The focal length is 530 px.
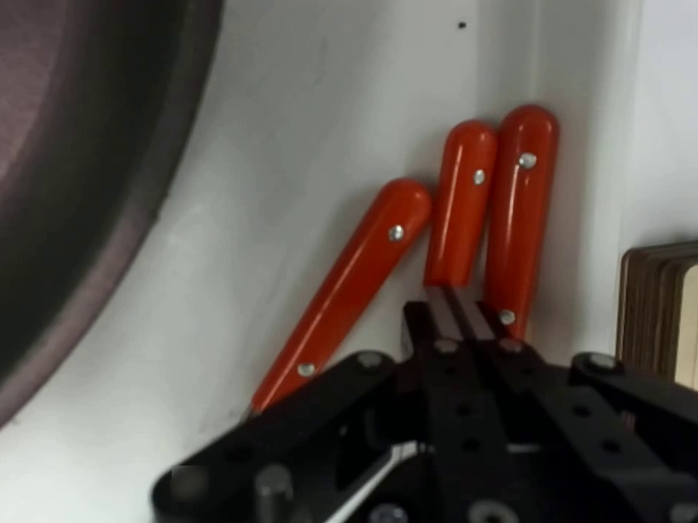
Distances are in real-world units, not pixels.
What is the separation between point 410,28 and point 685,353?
0.442 ft

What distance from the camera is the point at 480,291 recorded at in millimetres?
179

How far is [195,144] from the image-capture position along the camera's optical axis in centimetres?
15.4

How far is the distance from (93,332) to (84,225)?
5.1 cm

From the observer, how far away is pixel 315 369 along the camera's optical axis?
168mm

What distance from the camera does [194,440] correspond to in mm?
176

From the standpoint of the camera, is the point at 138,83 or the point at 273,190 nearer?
the point at 138,83

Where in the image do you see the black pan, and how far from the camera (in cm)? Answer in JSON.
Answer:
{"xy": [17, 174], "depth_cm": 14.6}

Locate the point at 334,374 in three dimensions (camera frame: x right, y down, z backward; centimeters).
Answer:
(-0.3, 2.5, -11.6)

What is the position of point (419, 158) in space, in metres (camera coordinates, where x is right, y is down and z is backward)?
(0.022, -0.032, -0.167)

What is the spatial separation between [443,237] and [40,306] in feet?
0.36

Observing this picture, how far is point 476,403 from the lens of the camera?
100 millimetres

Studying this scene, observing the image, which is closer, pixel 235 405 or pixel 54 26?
pixel 54 26

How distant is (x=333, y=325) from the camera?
0.17 metres

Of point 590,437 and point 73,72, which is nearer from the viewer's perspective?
point 590,437

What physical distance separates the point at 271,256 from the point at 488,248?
7.0 cm

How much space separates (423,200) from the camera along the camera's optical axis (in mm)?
161

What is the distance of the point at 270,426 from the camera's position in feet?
0.32
